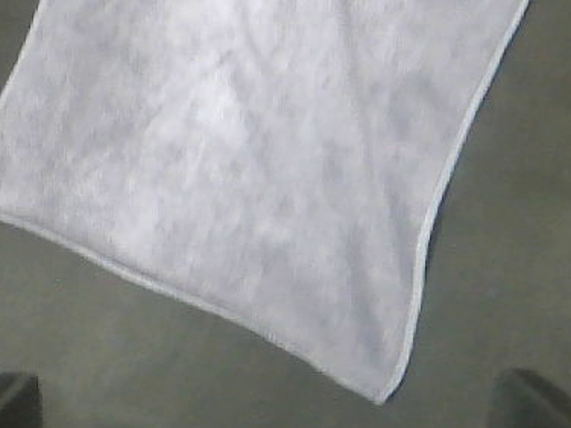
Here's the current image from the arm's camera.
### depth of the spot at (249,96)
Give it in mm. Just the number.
507

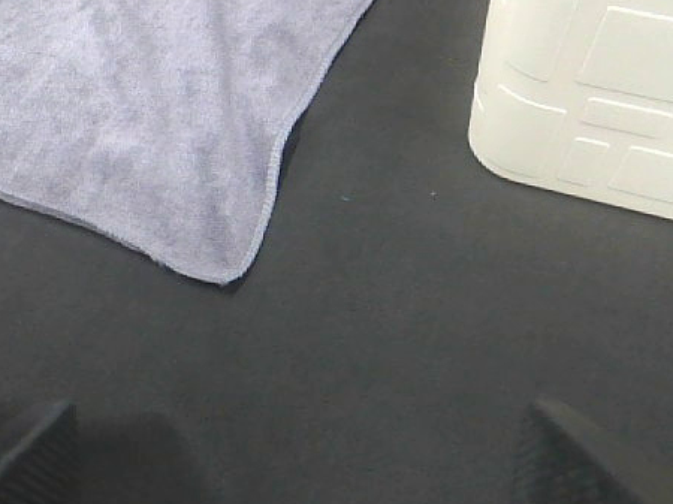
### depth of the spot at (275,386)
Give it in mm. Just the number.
350

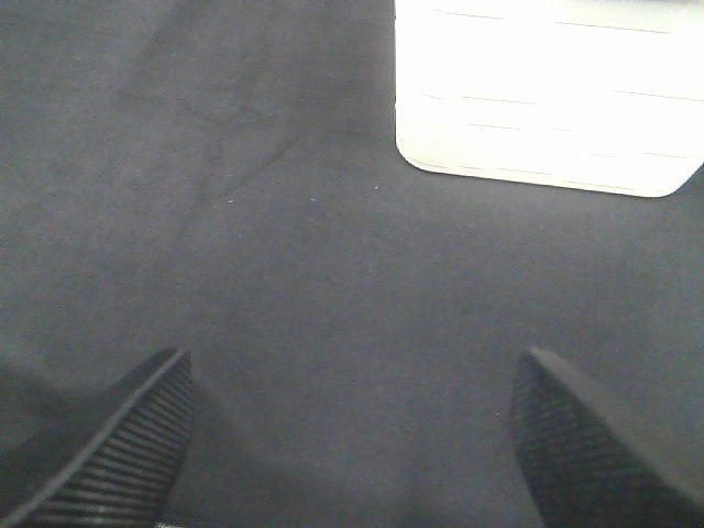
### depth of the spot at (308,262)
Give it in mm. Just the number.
381

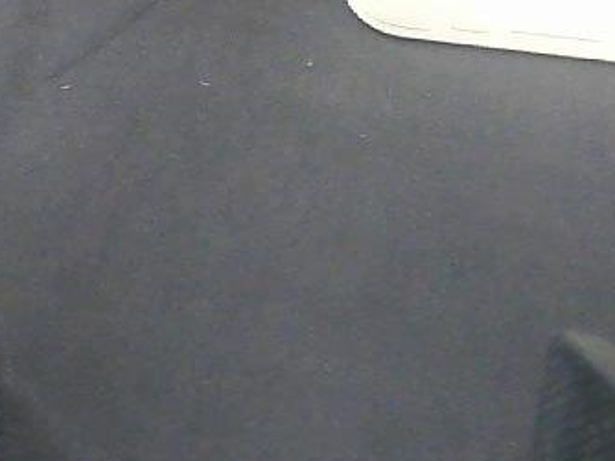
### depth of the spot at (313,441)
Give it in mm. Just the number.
332

